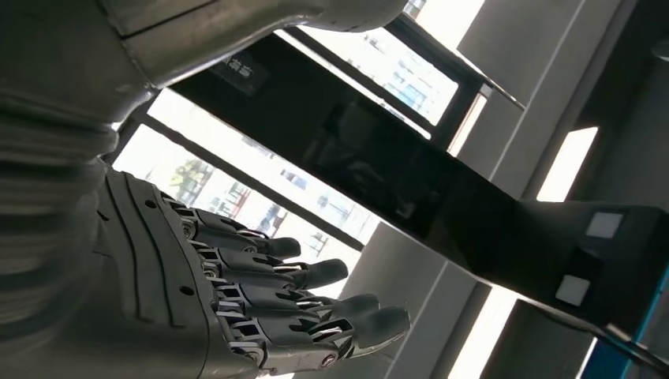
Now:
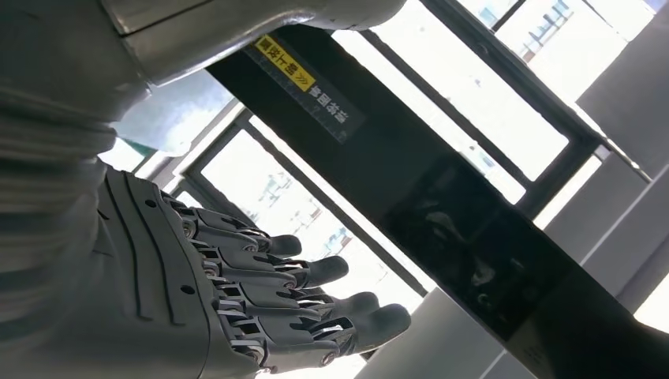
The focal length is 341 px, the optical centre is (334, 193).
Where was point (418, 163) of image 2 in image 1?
[325, 106]
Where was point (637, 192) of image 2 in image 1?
[516, 119]
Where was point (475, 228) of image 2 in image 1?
[383, 153]
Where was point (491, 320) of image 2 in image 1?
[410, 226]
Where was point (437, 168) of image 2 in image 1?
[342, 107]
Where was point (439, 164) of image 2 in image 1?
[343, 103]
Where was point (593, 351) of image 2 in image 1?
[487, 229]
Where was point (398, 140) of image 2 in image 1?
[304, 88]
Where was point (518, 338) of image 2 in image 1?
[433, 234]
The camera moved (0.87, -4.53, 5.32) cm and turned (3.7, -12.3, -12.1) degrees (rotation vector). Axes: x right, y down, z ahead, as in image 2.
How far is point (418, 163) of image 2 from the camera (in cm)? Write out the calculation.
Match in image 1: (325, 106)
Lens distortion: small
With the camera's turn undone = (325, 106) rotated by (-3.7, 12.3, 12.1) degrees = (415, 135)
Parallax in y = 135 - 163 = -28 px
Pixels from centre = 135 - 193 = -58 px
Depth = (focal length × move down - pixels from centre × move ahead) / parallax = (341 × (-4.53) - (-58) × 5.32) / (-28) = (-1544.73 - (-308.56)) / (-28) = -1236.17 / (-28) = 44.1 cm
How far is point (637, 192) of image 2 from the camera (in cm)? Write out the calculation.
Match in image 1: (516, 119)
Lens distortion: small
With the camera's turn undone = (516, 119) rotated by (-3.7, 12.3, 12.1) degrees = (633, 186)
Parallax in y = 186 - 192 = -6 px, too small to triangulate
Depth by eye ≈ 255.6 cm
